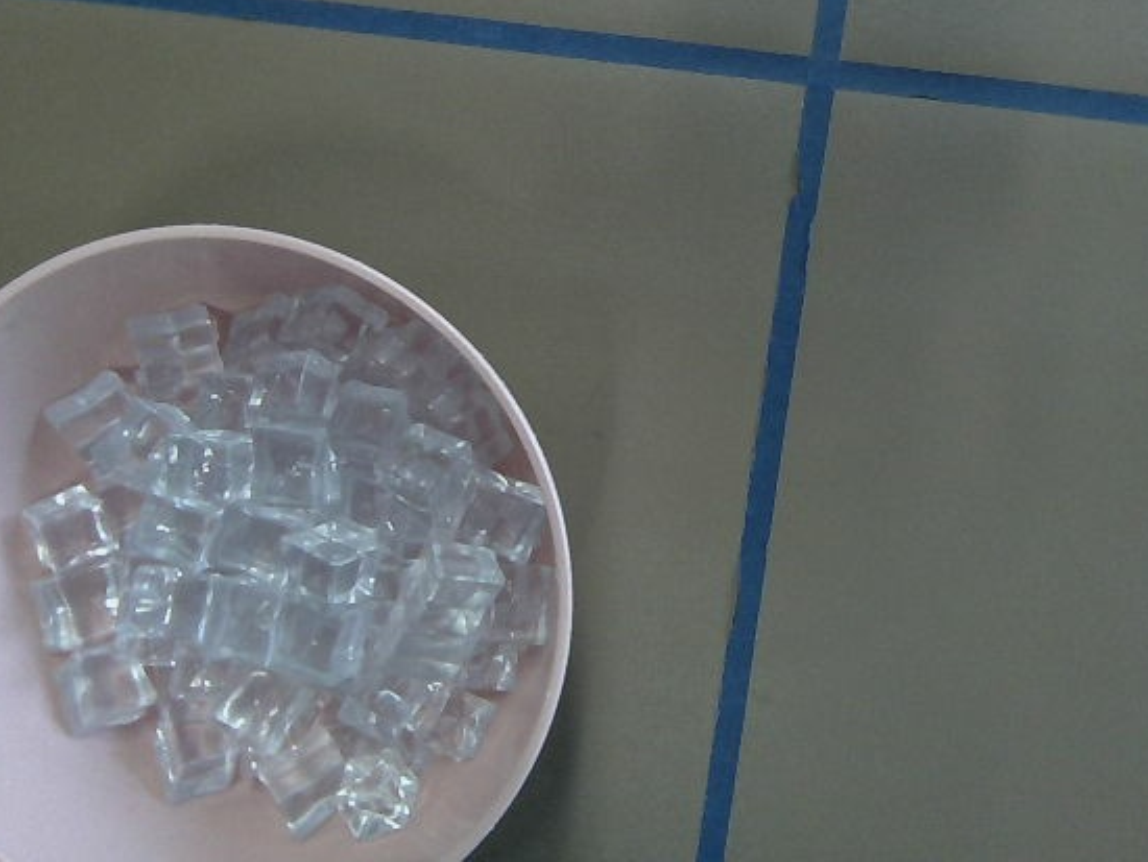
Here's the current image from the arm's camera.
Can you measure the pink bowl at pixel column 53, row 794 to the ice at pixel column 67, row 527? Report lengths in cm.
8.3

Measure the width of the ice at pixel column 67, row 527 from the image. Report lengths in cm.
2.3

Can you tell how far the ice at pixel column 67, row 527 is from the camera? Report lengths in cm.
31.9

